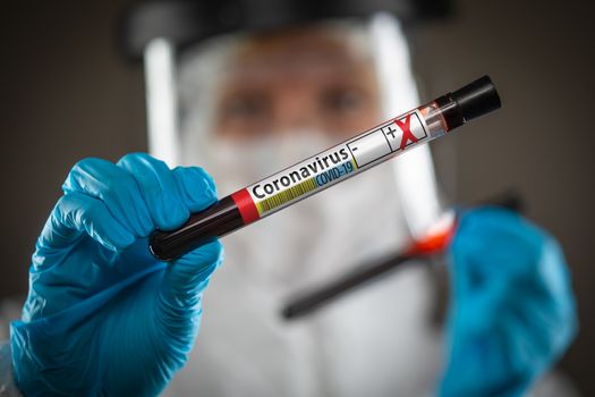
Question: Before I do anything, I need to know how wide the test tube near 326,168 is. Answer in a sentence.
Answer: I'd put it at 1.1cm.

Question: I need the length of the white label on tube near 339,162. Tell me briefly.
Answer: 6.2cm or so.

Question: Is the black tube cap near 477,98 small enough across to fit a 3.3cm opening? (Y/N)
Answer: Y

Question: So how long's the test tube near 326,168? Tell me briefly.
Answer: Maybe 12.5cm.

